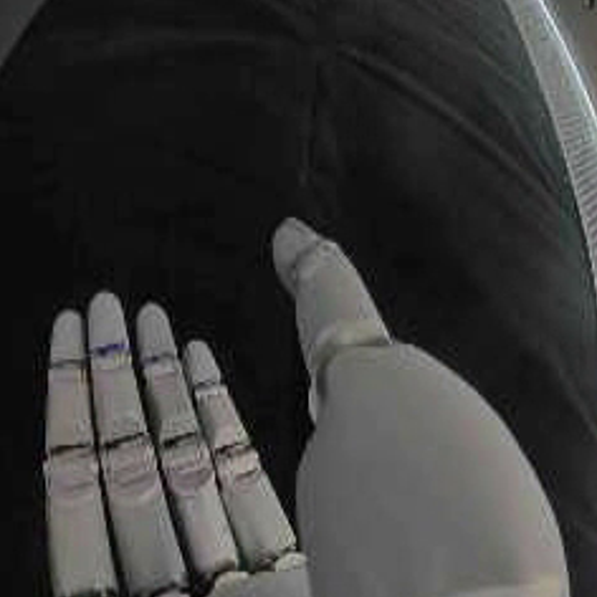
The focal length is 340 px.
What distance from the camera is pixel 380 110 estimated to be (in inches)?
36.04

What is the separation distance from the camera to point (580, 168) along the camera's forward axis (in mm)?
1400

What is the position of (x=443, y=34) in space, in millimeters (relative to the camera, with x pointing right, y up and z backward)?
(611, 941, -1265)

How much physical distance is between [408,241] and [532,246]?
637 mm

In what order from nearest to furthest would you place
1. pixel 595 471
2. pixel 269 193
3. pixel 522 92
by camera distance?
1. pixel 269 193
2. pixel 595 471
3. pixel 522 92

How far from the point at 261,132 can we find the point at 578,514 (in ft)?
4.58

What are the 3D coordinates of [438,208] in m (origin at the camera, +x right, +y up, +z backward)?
(0.388, 0.210, -0.901)

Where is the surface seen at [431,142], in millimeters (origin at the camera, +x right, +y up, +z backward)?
(401, 393, -974)

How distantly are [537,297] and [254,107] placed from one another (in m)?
1.01

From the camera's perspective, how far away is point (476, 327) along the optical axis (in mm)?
844

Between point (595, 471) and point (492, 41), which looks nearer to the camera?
point (595, 471)

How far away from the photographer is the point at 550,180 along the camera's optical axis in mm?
1307

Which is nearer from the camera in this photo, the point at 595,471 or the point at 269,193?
the point at 269,193

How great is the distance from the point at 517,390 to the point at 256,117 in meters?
0.91

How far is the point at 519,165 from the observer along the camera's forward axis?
1.20m

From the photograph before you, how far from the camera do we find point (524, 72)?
5.311ft

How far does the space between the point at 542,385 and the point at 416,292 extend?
1.870 ft

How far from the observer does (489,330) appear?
0.86 metres

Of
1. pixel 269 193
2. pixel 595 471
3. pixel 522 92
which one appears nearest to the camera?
pixel 269 193

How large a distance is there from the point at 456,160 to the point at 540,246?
45.4cm

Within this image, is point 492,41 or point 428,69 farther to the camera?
point 492,41

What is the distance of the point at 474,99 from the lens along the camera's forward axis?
1191 mm

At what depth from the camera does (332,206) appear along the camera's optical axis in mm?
745
